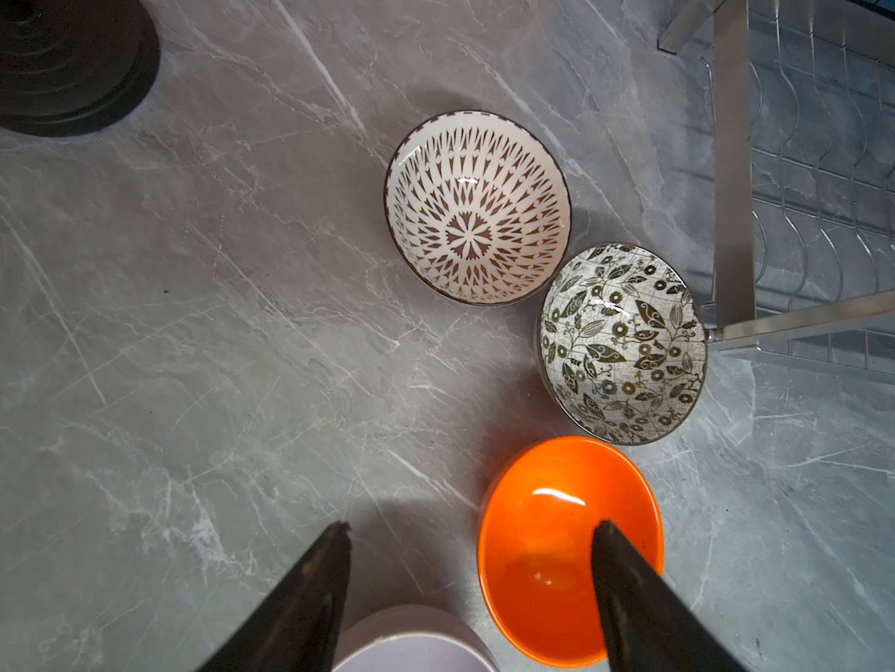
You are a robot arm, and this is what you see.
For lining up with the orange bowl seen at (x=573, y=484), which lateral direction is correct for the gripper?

Right.

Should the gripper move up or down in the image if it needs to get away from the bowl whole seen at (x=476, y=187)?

Down.

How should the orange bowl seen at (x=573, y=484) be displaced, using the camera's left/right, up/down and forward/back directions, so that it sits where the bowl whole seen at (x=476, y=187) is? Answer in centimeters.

6.1 centimeters left, 18.4 centimeters up, 2.7 centimeters forward.

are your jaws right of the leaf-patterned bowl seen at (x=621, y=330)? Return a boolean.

False

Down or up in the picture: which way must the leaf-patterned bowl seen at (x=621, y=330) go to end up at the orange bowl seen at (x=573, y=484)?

Down.

